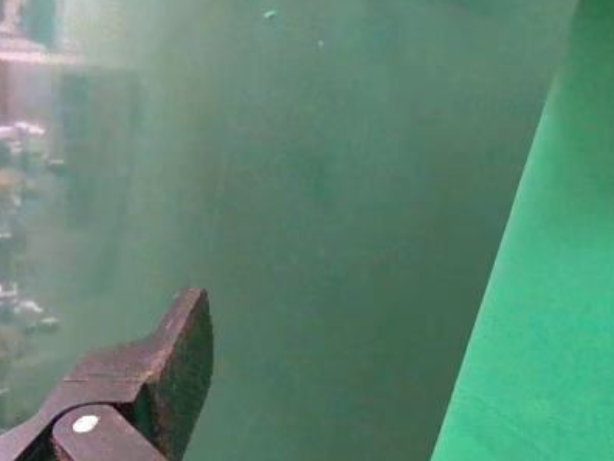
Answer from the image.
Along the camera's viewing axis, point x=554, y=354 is 13.2 inches out.
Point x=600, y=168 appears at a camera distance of 12.0 inches.
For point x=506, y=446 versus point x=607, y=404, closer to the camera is point x=607, y=404.
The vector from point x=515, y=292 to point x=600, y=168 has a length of 3.2 inches.
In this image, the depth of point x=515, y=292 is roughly 13.8 inches.
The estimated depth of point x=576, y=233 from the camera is 12.5 inches.
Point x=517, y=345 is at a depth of 13.9 inches.
